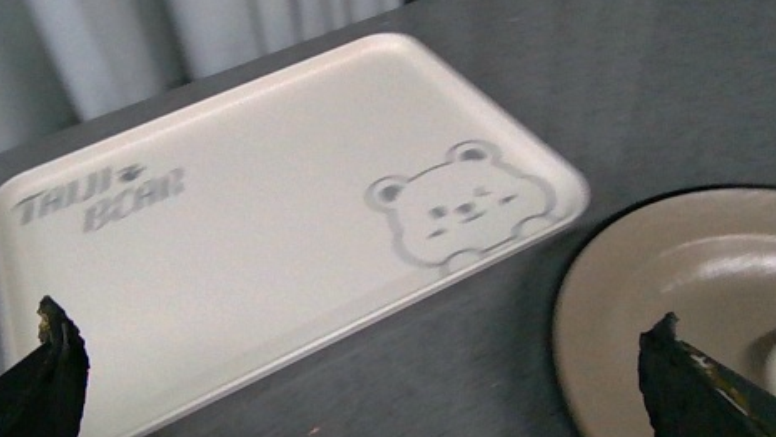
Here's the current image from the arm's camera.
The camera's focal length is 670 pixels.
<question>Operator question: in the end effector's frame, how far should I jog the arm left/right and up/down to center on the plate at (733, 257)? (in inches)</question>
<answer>Right by 9.1 inches, down by 5.2 inches</answer>
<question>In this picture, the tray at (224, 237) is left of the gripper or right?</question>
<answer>Left</answer>
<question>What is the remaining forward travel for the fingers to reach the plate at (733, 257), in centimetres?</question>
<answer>22.4 centimetres</answer>
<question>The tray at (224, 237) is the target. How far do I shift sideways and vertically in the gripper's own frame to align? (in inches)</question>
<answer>Left by 2.3 inches, down by 7.2 inches</answer>
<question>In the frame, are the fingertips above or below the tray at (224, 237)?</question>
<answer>Below</answer>
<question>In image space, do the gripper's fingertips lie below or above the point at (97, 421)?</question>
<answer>Above</answer>
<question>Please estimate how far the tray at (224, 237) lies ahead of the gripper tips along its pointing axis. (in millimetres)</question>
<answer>325 millimetres</answer>
